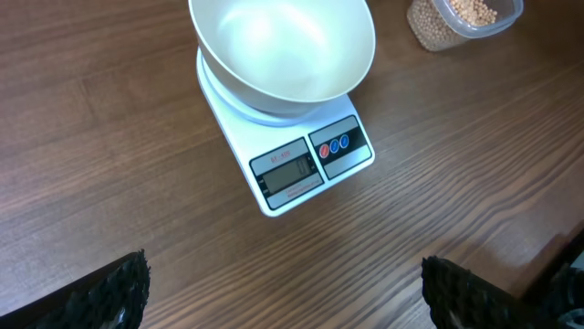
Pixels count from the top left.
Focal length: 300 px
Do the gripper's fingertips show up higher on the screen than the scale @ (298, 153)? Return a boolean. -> false
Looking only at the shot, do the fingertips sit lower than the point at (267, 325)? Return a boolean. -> false
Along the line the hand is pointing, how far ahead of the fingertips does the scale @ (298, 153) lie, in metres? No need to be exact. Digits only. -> 0.21
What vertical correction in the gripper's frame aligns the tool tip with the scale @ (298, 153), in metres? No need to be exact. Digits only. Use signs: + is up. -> -0.05
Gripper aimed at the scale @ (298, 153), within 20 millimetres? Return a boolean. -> false
